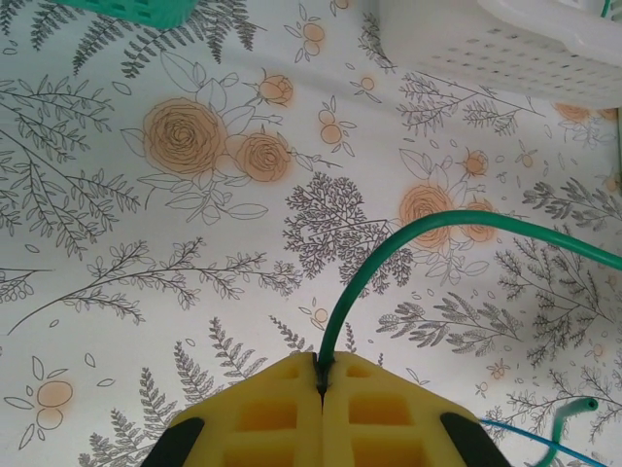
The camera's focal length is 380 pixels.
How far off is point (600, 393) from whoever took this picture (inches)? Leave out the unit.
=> 10.7
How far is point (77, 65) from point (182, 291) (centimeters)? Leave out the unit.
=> 11.7
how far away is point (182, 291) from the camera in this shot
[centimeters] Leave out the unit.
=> 18.2
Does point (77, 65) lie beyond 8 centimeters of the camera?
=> Yes
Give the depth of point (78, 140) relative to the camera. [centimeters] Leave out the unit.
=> 17.3
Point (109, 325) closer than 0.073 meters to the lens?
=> No
